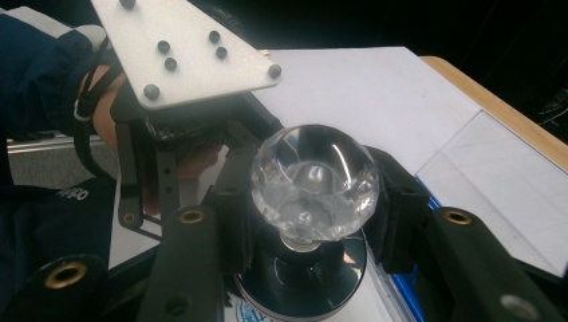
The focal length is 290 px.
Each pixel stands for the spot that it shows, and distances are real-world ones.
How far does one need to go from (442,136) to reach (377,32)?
1194mm

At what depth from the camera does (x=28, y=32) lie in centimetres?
21.5

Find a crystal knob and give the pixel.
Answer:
(312, 181)

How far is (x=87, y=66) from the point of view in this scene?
0.206 metres

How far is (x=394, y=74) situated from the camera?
1.569 ft

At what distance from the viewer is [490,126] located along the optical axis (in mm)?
241

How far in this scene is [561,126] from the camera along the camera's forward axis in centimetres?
155.7

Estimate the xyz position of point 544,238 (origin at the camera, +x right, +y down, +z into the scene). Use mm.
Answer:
(248, 72, 273)

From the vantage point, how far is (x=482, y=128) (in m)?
0.245

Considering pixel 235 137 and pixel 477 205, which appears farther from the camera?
pixel 477 205

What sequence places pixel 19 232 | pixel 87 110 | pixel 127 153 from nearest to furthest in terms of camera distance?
pixel 127 153 → pixel 87 110 → pixel 19 232

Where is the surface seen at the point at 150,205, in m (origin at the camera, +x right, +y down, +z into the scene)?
(-0.077, 0.026, 0.169)

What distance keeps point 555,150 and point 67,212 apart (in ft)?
2.000

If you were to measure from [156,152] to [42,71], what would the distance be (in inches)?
4.58

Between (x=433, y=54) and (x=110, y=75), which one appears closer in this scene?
(x=110, y=75)

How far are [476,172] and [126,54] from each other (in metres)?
0.328

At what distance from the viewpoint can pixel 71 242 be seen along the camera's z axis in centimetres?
25.1

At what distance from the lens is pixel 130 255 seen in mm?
212
